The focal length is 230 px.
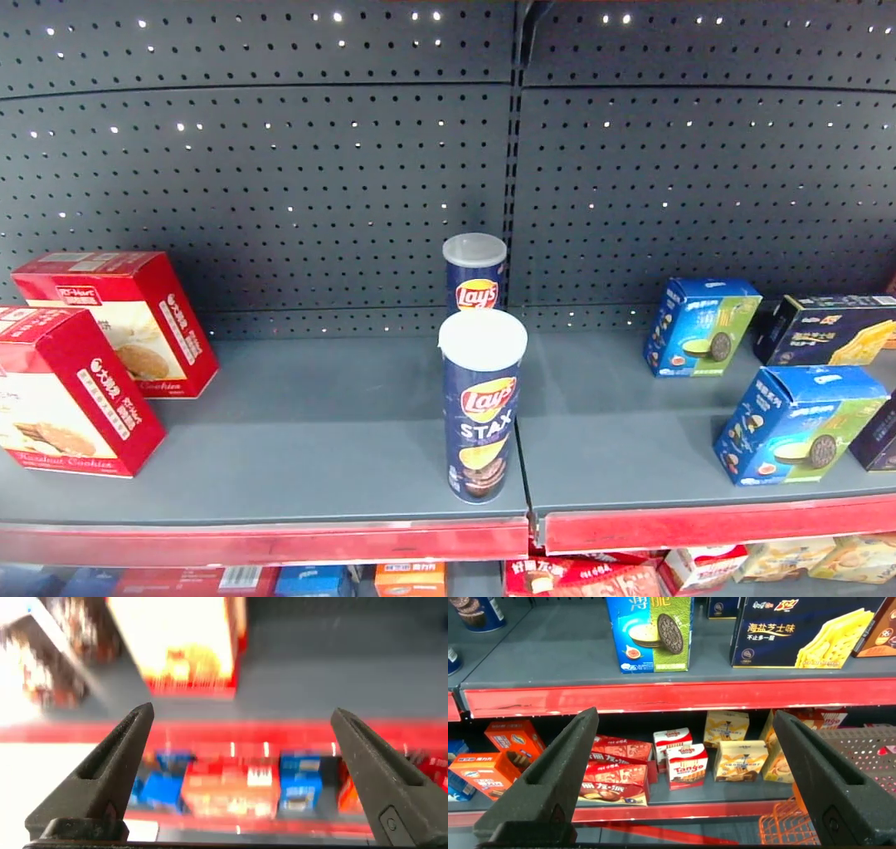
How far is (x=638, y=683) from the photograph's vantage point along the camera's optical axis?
0.27m

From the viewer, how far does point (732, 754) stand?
0.46m

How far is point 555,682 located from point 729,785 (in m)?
0.41

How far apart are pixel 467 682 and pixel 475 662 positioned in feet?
0.14

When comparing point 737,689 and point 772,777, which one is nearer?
point 737,689

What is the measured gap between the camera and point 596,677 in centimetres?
28.4

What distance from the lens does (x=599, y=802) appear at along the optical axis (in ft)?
1.58

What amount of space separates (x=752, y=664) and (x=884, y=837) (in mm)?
241

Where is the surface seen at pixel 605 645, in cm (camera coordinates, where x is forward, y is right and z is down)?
(33.7, -9.3, -11.7)

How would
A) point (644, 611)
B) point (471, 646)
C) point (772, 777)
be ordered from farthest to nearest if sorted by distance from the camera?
point (772, 777), point (471, 646), point (644, 611)

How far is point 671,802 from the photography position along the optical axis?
0.49 m

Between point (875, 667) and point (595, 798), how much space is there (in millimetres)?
505

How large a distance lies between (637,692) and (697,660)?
0.287 feet

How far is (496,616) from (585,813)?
15.91 inches

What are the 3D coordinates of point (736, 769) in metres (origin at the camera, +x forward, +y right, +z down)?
(0.492, 0.145, 0.100)

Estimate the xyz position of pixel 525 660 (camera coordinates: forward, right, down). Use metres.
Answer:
(0.315, -0.198, -0.087)

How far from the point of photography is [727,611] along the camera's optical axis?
1.235 ft

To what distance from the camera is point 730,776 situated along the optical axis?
0.51 meters

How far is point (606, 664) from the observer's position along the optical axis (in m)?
0.30

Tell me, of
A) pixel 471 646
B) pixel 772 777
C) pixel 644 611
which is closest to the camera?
pixel 644 611

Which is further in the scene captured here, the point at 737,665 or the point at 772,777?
the point at 772,777

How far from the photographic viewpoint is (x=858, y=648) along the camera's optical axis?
0.931 feet

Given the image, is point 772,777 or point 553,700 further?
point 772,777
